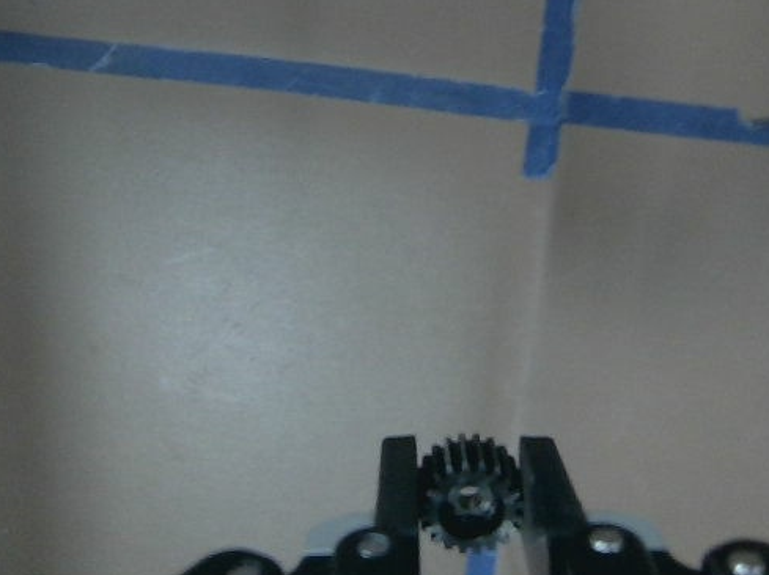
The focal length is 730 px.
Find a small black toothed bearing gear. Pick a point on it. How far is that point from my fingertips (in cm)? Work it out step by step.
Where the fingertips would meet: pixel (467, 483), depth ~ 16.0 cm
Small black toothed bearing gear: pixel (470, 486), depth ~ 14.4 cm
Ahead = object depth - fingertip depth = 14.4 - 16.0 = -1.6 cm
Right of the fingertips ~ 0.0 cm
Down from the fingertips ~ -0.5 cm
Straight-line distance = sqrt(ahead**2 + right**2 + down**2) = sqrt((-1.6)**2 + 0.0**2 + (-0.5)**2) = 1.7 cm
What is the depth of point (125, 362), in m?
0.25
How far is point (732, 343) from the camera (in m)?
0.23
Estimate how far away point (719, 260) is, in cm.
22.3
